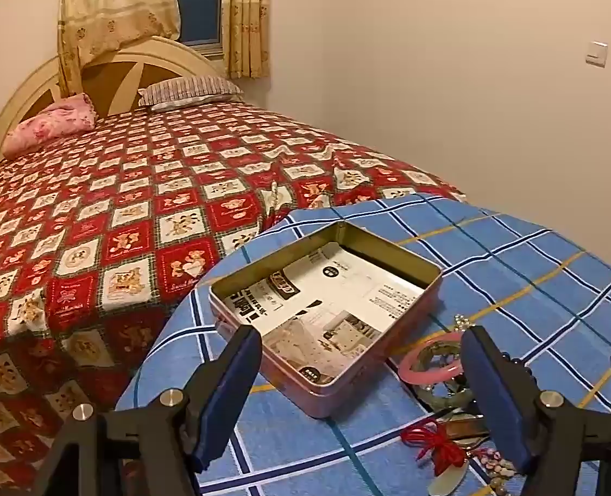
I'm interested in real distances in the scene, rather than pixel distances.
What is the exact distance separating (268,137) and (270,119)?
319 mm

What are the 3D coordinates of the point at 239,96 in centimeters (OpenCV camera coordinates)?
(-42.5, -90.6, 186.0)

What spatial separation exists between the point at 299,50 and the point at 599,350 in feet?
8.421

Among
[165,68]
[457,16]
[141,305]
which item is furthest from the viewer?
[165,68]

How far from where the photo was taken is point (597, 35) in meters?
0.670

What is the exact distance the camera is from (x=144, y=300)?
0.403 meters

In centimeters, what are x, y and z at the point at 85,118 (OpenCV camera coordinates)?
(-120.0, -66.0, 139.5)

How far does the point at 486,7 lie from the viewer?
1034 millimetres

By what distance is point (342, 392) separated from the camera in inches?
8.98

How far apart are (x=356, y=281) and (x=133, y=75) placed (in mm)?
2096

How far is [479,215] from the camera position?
493 mm

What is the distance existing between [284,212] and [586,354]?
0.473m

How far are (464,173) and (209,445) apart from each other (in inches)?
65.76

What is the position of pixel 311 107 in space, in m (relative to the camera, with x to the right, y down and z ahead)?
(0.021, -1.116, 2.495)

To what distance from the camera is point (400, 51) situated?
1572 millimetres

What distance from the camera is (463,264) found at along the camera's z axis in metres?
0.400

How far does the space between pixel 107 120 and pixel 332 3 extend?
1.680 m

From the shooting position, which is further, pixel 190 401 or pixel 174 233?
pixel 174 233

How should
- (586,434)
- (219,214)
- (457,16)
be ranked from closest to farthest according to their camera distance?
(586,434), (219,214), (457,16)

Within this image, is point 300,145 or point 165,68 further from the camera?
point 165,68

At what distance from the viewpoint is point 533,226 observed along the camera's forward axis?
46.2cm

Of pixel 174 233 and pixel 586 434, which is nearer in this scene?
pixel 586 434

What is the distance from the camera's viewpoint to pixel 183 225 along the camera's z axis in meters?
0.512
